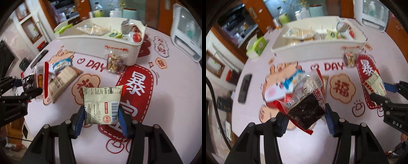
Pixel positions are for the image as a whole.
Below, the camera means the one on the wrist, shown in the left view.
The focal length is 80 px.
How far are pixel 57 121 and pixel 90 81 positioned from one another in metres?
0.14

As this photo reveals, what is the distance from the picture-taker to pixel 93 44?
191 millimetres

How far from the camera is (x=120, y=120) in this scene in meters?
0.09

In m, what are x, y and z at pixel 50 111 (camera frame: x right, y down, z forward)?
(-0.151, 0.071, 0.183)

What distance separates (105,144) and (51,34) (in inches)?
67.10

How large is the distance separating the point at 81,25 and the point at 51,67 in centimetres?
25.8

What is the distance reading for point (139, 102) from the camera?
6.26 inches

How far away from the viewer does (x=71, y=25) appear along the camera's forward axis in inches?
15.55

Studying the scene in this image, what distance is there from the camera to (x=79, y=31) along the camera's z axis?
0.31 metres

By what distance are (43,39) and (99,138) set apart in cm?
175.0

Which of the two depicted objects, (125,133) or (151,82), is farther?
(151,82)

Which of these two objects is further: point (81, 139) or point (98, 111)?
point (81, 139)

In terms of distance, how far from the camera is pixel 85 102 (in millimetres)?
111

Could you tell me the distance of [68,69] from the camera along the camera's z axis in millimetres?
224

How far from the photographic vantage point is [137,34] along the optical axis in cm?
17.4

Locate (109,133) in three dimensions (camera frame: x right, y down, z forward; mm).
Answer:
(18, 99, 140)

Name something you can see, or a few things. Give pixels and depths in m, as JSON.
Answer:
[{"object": "long beige paper-wrapped bar", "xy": [63, 80], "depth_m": 0.206}, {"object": "white rectangular plastic bin", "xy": [96, 44], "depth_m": 0.187}, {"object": "red label", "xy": [105, 107], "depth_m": 0.106}]

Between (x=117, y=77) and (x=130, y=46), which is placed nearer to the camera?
(x=130, y=46)
